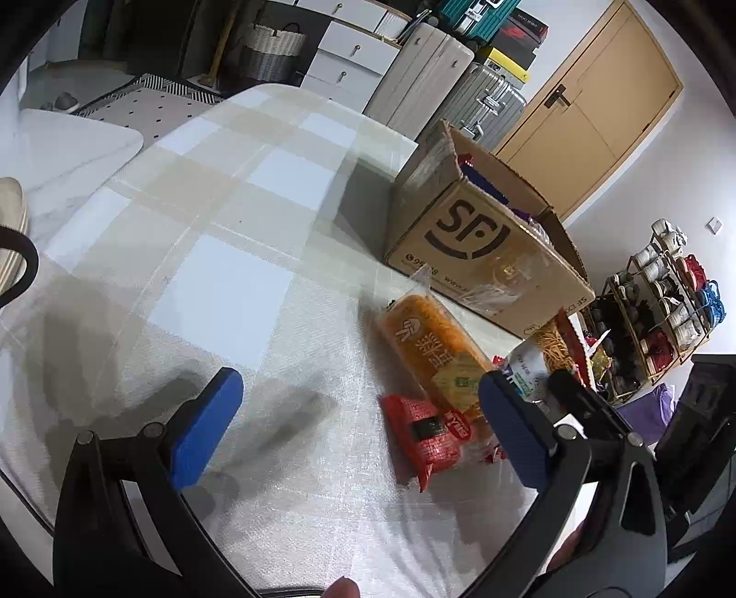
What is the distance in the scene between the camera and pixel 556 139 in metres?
1.85

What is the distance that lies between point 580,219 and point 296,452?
345.4 cm

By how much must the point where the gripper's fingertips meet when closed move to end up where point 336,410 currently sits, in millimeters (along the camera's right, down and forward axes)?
(-18, 48, 52)

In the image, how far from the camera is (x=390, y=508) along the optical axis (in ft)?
0.51

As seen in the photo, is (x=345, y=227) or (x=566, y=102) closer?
(x=345, y=227)

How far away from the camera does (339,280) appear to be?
24.6cm

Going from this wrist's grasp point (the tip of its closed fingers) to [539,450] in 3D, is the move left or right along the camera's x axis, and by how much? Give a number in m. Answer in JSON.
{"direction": "right", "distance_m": 0.050}

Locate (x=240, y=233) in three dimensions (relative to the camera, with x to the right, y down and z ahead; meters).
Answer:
(-0.104, -0.048, 0.222)

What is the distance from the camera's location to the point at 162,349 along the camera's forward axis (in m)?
0.14

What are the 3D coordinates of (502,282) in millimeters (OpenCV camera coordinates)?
(143, -8, 264)

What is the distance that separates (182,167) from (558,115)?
9.073ft

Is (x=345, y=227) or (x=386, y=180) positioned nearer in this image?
(x=345, y=227)

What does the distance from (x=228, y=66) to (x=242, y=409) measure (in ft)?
7.20

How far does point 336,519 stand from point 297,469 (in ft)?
0.14

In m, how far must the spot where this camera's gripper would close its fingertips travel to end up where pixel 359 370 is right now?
0.08

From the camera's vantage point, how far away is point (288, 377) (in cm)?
17.9

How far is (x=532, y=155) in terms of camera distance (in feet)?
6.68

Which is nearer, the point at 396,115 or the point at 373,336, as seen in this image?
the point at 373,336

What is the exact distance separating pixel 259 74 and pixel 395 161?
5.465 feet

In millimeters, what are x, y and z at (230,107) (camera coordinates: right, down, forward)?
(-201, -277, 326)

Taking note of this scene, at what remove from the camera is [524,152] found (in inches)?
80.31

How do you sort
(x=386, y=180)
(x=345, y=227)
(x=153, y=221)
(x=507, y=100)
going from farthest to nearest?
1. (x=507, y=100)
2. (x=386, y=180)
3. (x=345, y=227)
4. (x=153, y=221)

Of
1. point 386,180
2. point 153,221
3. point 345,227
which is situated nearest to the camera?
point 153,221

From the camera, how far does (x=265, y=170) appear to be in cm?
28.1

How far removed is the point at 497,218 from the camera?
21.3cm

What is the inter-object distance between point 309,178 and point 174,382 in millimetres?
259

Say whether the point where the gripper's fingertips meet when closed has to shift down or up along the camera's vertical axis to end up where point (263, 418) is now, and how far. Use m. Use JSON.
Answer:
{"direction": "down", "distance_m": 0.046}
